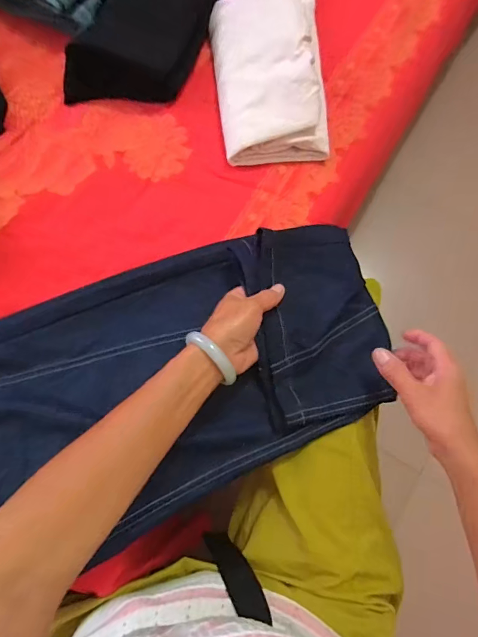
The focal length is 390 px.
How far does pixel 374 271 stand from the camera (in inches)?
46.51

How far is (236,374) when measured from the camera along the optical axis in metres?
0.379

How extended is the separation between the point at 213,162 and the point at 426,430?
417 millimetres

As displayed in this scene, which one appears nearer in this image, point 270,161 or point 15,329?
point 15,329

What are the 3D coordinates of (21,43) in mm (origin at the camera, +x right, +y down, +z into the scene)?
(-310, -393, 599)

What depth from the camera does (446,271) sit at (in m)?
1.041

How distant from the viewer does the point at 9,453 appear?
42.3 cm

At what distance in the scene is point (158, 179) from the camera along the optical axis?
534 mm

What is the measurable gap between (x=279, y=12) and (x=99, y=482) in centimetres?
58.0

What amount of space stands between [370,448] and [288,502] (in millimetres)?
116

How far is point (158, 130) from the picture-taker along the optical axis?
0.551 meters

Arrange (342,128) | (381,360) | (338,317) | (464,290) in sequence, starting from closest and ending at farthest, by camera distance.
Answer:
(381,360) → (338,317) → (342,128) → (464,290)

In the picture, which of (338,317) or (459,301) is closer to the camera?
(338,317)

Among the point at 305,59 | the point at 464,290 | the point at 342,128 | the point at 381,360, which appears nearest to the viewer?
the point at 381,360

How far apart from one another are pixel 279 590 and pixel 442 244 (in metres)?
0.974

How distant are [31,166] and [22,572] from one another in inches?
19.42

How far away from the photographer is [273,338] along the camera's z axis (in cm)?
43.3

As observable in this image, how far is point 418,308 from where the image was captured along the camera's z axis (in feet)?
3.563

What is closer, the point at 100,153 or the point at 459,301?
the point at 100,153

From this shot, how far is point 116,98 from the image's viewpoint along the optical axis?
56.8 cm

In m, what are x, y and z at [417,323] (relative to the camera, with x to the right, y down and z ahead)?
(0.511, 0.015, 1.082)

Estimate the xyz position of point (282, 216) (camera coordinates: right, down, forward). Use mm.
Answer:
(55, -126, 491)

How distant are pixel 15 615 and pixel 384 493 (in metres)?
0.762
